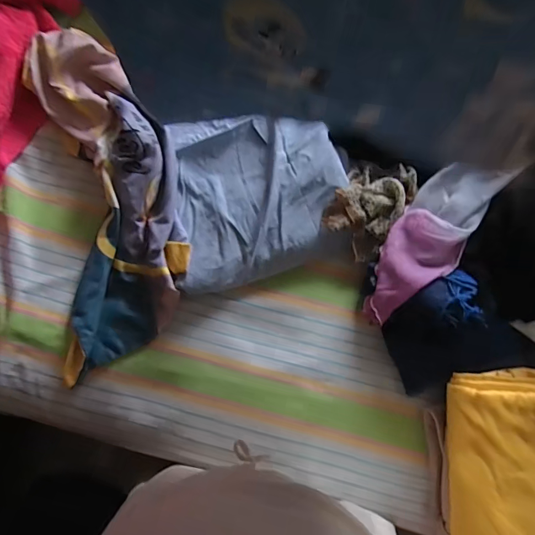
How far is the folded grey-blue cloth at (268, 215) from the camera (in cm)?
70.2
